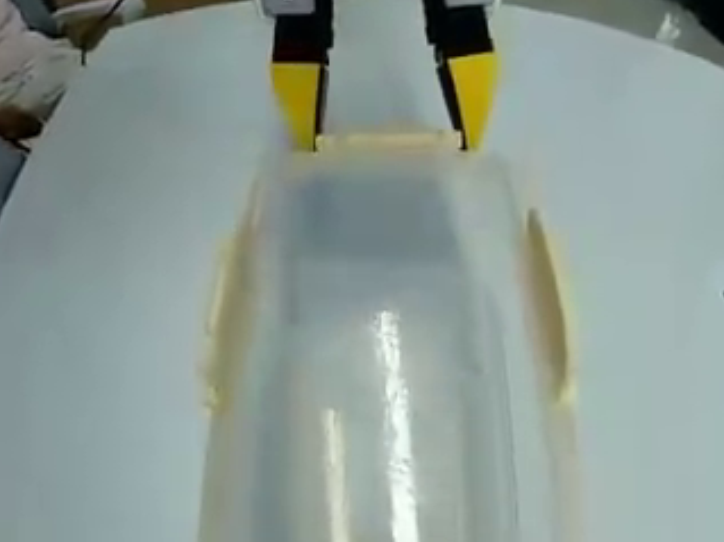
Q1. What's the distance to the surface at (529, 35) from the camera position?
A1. 53.0 cm

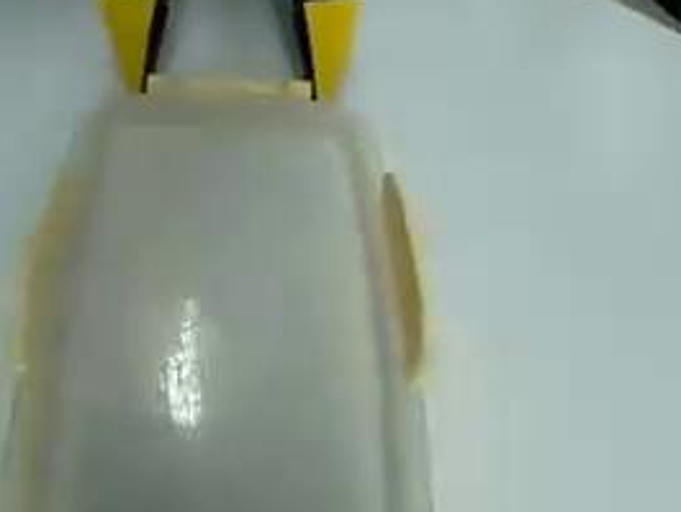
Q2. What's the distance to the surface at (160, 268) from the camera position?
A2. 14.8 cm

